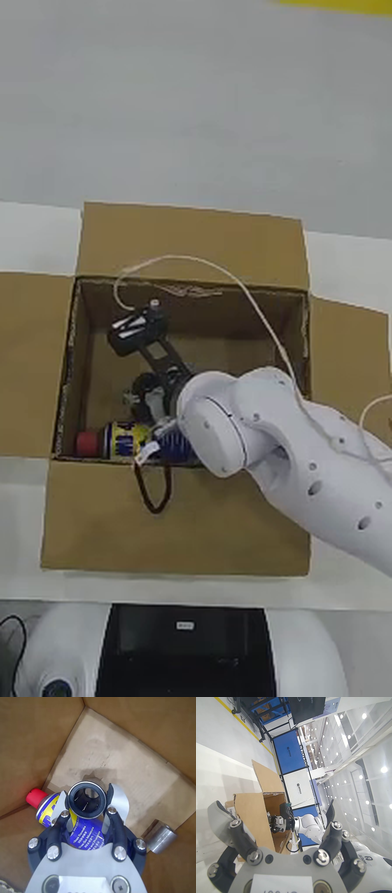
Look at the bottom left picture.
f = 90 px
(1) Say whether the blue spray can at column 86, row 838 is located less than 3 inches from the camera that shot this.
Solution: no
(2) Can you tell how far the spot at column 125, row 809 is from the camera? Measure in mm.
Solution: around 96 millimeters
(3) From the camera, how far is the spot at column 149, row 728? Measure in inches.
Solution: around 4 inches
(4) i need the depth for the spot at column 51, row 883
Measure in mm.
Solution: around 45 millimeters
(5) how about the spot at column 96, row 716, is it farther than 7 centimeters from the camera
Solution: yes
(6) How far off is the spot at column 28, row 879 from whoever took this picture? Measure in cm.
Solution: around 9 centimeters
